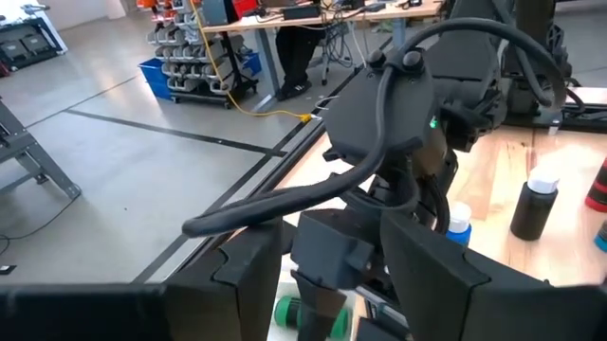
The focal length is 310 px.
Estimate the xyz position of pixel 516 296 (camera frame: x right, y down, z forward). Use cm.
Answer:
(3.2, 1.9, 4.6)

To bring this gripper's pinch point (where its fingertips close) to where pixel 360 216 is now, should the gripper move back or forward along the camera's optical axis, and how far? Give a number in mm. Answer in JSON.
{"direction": "forward", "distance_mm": 85}

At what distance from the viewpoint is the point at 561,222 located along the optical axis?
39.9cm

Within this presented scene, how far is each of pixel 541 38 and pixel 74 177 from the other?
306.1 centimetres

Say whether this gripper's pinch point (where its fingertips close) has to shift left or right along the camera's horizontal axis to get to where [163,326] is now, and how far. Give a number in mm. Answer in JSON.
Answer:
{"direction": "left", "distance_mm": 27}

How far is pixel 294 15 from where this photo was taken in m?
2.08

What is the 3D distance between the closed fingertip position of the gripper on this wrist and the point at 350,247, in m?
0.06

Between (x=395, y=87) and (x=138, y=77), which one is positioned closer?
(x=395, y=87)

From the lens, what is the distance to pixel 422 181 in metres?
0.21

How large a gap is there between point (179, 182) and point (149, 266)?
715mm

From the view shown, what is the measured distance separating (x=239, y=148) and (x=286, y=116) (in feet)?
1.77

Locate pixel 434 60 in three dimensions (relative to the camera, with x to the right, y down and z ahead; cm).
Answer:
(10.8, -9.5, 25.5)

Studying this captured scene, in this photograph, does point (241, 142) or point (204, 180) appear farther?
point (241, 142)

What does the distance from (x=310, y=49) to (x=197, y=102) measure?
1364 millimetres

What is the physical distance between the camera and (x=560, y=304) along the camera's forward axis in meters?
0.04

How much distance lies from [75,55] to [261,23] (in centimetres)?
511.6

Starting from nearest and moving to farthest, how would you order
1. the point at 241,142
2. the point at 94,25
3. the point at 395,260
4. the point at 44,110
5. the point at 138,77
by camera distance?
the point at 395,260 → the point at 241,142 → the point at 44,110 → the point at 138,77 → the point at 94,25

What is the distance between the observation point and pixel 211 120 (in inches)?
113.60

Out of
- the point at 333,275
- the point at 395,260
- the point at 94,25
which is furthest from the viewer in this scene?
the point at 94,25

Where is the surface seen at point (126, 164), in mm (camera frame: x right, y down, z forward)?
(-1484, -74, 2523)

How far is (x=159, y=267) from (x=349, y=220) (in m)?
1.66

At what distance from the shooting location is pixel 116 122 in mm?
3283

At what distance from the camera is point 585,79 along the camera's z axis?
87.42 inches

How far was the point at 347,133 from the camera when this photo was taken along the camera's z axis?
174 millimetres

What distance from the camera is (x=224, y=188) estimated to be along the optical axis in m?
2.02

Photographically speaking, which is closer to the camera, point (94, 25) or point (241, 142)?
point (241, 142)

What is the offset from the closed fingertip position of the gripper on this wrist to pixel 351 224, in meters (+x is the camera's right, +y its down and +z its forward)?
(0.017, 0.011, 0.072)
